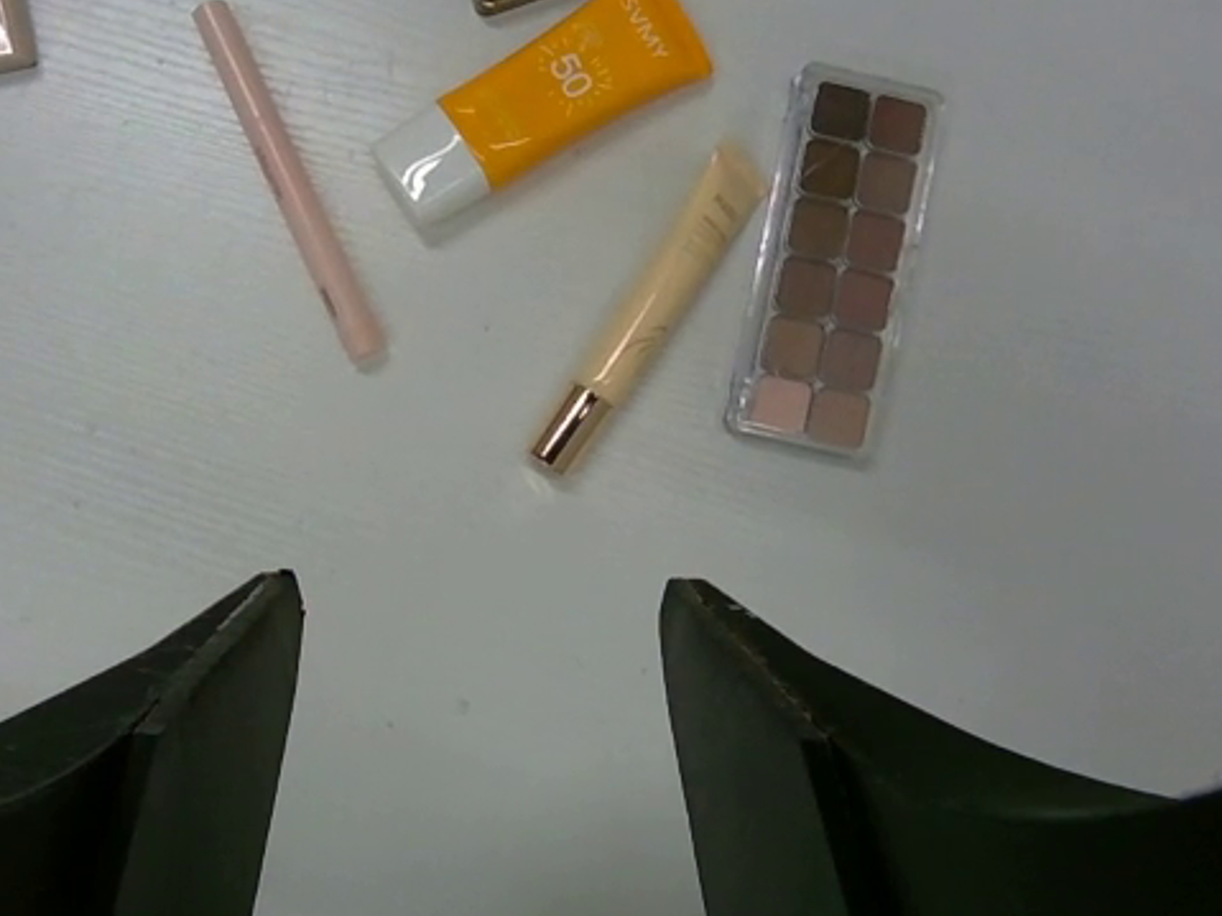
1. If you crop this photo a little at a time from the top edge, which of the makeup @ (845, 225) or the gold cap @ (582, 412) gets cut off first?
the makeup
2. Reading the image line by line, starting at the top like a page of text, which of the gold cap @ (582, 412) or the makeup comes later?
the gold cap
3. Explaining to a person looking back at the camera: is the gold cap @ (582, 412) on their left or right relative to the makeup?
right
4. Cutting a strip off one side of this photo to lose the makeup but keep the gold cap @ (582, 412), which side should I cut, left or right?
right
